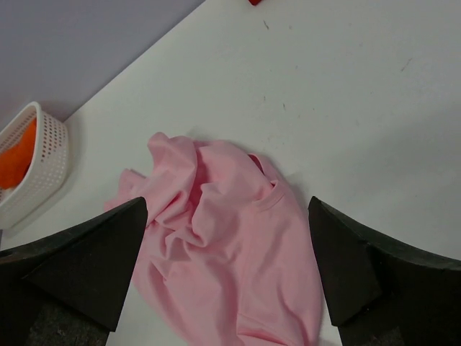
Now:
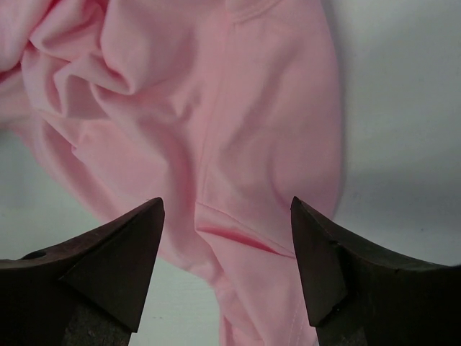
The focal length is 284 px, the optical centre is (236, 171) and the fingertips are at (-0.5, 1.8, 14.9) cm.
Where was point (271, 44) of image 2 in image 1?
[275, 221]
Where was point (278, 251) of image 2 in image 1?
[289, 344]
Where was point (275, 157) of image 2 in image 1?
[282, 282]
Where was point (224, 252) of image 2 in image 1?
out of view
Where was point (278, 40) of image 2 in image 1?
[278, 220]
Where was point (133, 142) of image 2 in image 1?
[202, 274]
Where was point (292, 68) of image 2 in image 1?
[286, 233]
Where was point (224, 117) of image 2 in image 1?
[253, 259]
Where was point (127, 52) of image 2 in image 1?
[204, 225]
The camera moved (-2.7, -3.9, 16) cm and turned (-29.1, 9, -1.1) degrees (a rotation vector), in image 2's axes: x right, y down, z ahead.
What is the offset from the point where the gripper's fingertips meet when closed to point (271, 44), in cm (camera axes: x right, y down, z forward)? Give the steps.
Match in image 1: (275, 221)
Lens distortion: small
Corrected for the turn = (275, 221) rotated by (29.1, -9, 1.1) degrees = (230, 73)
Shift in x = 230 - 271 = -41 px
Pixels from centre = 230 - 236 = -6 px
Depth = (focal length × move right - pixels from centre × move ahead) / shift = (284 × (-2.7) - (-6) × 16) / (-41) = (-766.8 - (-96)) / (-41) = -670.8 / (-41) = 16.4 cm
Right of the camera = (x - centre x) × depth / focal length = (271 - 236) × 16.4 / 284 = 2.0 cm
Down from the camera = (y - centre y) × depth / focal length = (44 - 171) × 16.4 / 284 = -7.3 cm
From the fingertips = (right, down, depth) - fingertips = (2.0, -7.3, 16.4) - (-0.5, 1.8, 14.9) = (2.5, -9.1, 1.5) cm
Would the fingertips close on that exact spot? no
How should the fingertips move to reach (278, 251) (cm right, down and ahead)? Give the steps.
Match in image 1: (289, 344)
Lens distortion: small
Corrected for the turn = (289, 344) rotated by (29.1, -9, 1.1) degrees = (237, 181)
Shift in y = 181 - 251 = -70 px
Pixels from centre = 181 - 171 = 10 px
Depth = (focal length × move down - pixels from centre × move ahead) / shift = (284 × (-3.9) - 10 × 16) / (-70) = (-1107.6 - 160) / (-70) = -1267.6 / (-70) = 18.1 cm
Right of the camera = (x - centre x) × depth / focal length = (278 - 236) × 18.1 / 284 = 2.7 cm
Down from the camera = (y - centre y) × depth / focal length = (251 - 171) × 18.1 / 284 = 5.1 cm
From the fingertips = (right, down, depth) - fingertips = (2.7, 5.1, 18.1) - (-0.5, 1.8, 14.9) = (3.2, 3.3, 3.2) cm
Would the fingertips close on that exact spot? no
